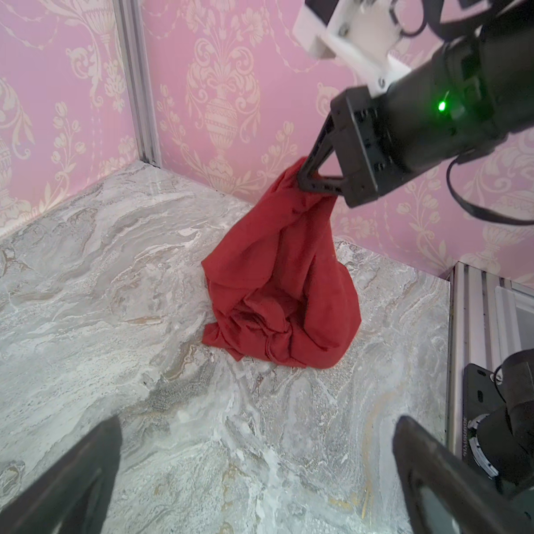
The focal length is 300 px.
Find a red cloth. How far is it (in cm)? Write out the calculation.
Pixel: (279, 284)
Edge pixels: (280, 176), (281, 364)
Size in the image = sqrt((281 - 280)^2 + (364 - 176)^2) = 188 px
True size: about 22.2 cm
Depth = focal length * true size / size in the image = 300 * 22.2 / 188 = 35.4 cm
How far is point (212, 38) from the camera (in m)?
0.546
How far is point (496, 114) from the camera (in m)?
0.152
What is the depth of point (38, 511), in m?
0.060
